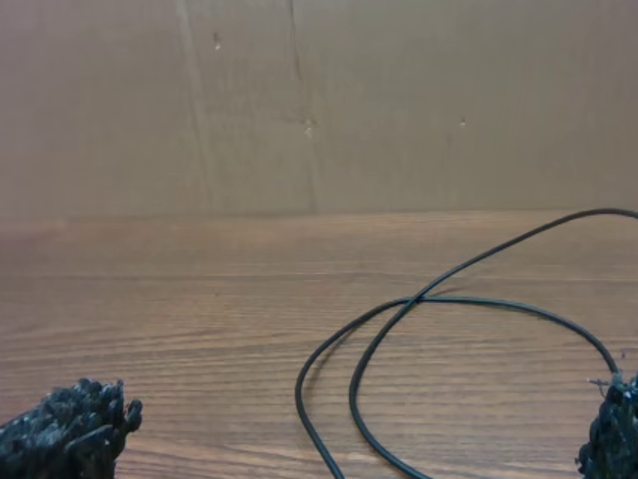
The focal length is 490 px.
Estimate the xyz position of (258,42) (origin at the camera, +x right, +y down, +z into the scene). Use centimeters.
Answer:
(-7.1, -23.6, 58.9)

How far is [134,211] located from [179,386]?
1.332 feet

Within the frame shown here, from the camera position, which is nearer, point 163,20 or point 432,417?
point 432,417

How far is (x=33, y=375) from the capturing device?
428 mm

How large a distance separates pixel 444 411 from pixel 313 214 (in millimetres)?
377

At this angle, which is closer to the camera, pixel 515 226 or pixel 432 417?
pixel 432 417

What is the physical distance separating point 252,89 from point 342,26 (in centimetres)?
13.7

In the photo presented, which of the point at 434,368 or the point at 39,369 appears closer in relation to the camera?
the point at 434,368

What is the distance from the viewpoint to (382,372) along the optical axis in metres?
0.37

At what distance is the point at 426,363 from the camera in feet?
1.23

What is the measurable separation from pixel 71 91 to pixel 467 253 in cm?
55.6

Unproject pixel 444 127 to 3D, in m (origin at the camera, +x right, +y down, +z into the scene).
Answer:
(0.153, -0.136, 0.577)

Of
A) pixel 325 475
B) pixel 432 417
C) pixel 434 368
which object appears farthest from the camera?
pixel 434 368

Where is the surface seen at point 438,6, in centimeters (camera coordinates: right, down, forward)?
(13.3, -25.8, 52.3)

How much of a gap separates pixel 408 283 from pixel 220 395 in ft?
0.67

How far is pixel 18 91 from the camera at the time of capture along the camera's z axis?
69.4 centimetres

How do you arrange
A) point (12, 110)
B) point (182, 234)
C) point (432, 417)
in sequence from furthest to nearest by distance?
1. point (12, 110)
2. point (182, 234)
3. point (432, 417)

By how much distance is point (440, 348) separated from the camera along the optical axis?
1.270 ft

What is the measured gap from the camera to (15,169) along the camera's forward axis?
2.463 feet

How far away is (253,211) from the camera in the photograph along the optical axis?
0.69 m

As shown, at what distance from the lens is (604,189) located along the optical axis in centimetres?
56.0

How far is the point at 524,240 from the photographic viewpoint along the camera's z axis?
1.726 ft

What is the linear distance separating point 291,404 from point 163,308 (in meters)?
0.20
